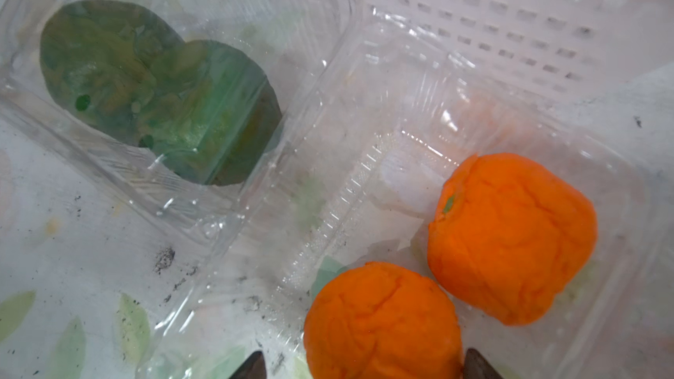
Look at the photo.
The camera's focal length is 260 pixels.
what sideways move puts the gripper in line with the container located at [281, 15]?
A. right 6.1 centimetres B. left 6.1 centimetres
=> B
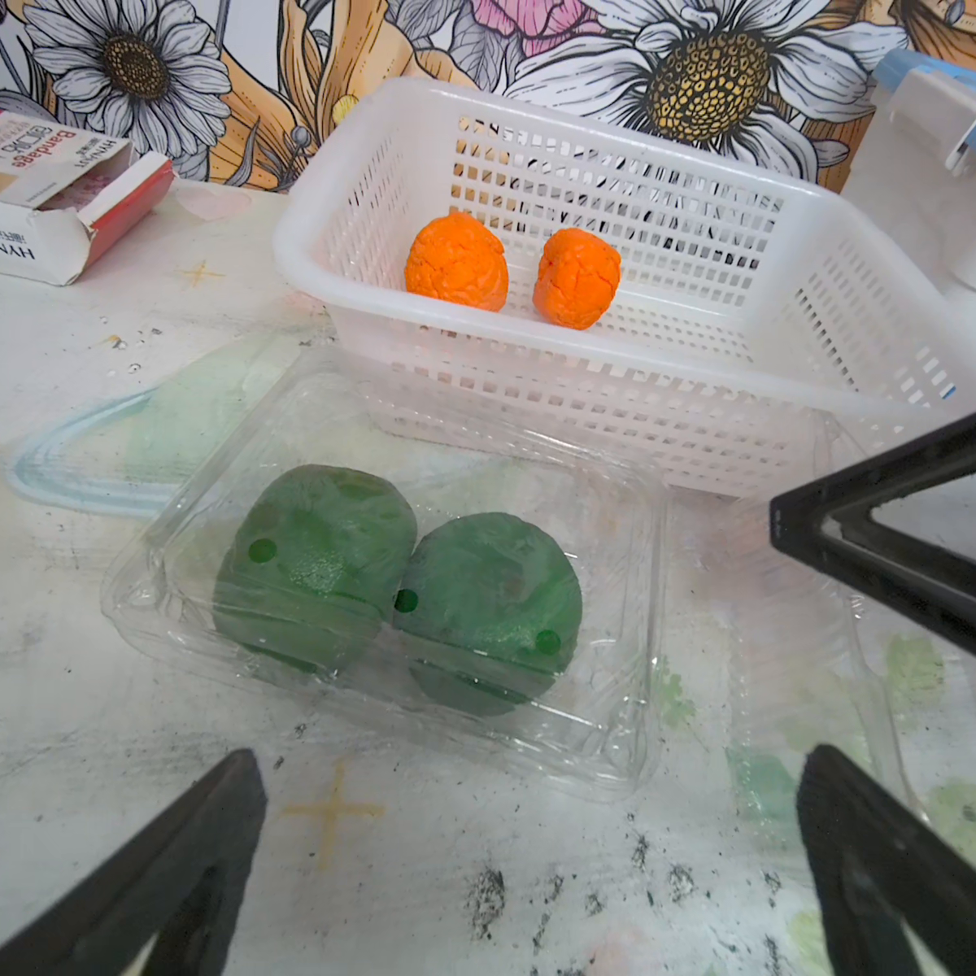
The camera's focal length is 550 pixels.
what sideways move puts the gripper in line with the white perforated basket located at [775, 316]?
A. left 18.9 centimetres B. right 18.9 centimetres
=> B
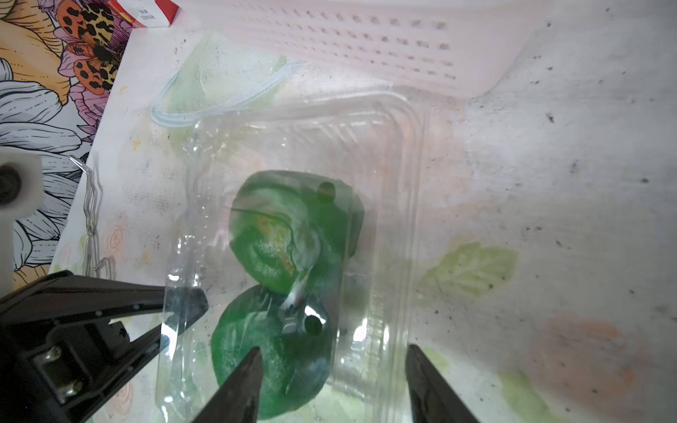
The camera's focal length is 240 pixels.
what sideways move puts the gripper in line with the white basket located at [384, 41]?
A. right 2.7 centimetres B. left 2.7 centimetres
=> A
